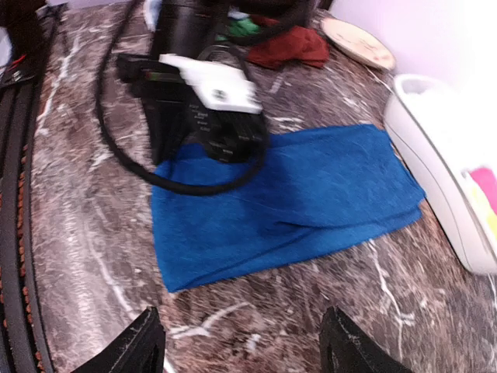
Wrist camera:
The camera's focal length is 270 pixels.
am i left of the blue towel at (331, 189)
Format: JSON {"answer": true}
